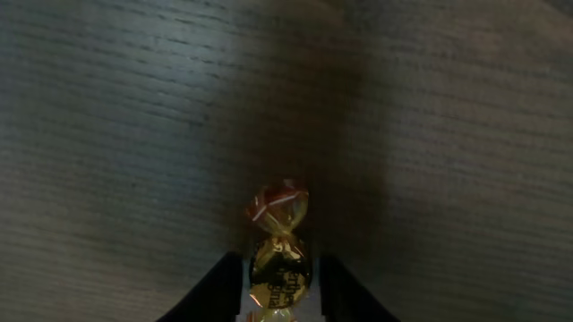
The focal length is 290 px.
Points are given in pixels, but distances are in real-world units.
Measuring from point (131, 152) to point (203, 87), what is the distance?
2.9 centimetres

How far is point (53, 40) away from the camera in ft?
0.246

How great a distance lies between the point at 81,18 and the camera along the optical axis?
0.073m

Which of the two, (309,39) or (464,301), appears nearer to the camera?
(309,39)

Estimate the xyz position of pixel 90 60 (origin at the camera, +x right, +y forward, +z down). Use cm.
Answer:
(-5.1, 7.6, -2.7)

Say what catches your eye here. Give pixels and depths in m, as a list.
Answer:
- gold-wrapped candy [279,266]: 0.080 m

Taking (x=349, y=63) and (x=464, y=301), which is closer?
(x=349, y=63)

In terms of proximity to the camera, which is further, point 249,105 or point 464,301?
point 464,301

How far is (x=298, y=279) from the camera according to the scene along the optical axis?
8.1 centimetres

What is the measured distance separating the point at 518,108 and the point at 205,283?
0.311ft

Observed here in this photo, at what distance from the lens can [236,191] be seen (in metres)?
0.089

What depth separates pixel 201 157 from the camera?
0.085 meters

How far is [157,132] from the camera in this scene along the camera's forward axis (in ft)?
0.271

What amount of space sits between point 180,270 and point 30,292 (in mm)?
54

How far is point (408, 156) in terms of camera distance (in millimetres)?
85

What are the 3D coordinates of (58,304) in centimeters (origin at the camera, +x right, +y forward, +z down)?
(-8.0, 10.3, 5.0)

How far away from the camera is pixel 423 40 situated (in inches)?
2.95

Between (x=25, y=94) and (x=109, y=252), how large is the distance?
52 mm
